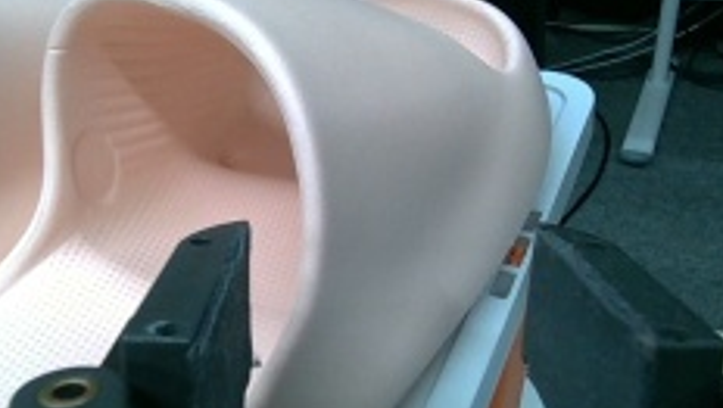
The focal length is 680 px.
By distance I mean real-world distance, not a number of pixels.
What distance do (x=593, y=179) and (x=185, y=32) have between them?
1537mm

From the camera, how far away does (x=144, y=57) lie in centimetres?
17.0

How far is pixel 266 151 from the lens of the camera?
20.6cm

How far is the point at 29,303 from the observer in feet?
0.471

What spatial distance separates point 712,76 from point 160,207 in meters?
1.996

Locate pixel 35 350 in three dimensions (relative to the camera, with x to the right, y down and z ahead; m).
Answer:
(-0.066, 0.030, 0.132)

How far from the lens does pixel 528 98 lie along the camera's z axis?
0.610 ft

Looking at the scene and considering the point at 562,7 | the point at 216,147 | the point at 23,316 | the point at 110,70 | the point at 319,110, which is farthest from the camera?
the point at 562,7

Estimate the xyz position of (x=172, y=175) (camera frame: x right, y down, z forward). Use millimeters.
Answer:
(-53, -8, 186)

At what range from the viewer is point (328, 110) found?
0.122 metres

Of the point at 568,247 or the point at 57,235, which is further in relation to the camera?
the point at 57,235

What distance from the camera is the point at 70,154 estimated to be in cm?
15.8

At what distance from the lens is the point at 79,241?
158 mm

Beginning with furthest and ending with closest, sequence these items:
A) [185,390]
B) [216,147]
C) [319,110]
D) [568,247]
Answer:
[216,147]
[319,110]
[568,247]
[185,390]

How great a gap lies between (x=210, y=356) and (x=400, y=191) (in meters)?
0.072

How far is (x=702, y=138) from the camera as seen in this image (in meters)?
1.665

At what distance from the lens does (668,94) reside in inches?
71.81

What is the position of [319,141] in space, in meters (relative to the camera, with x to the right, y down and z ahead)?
(-0.007, -0.011, 0.117)

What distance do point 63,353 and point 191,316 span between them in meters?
0.074

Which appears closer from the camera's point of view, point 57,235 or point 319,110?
point 319,110

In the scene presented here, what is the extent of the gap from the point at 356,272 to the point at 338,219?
0.038 feet

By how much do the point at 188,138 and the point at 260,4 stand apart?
0.231 ft

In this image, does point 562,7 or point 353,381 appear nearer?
point 353,381
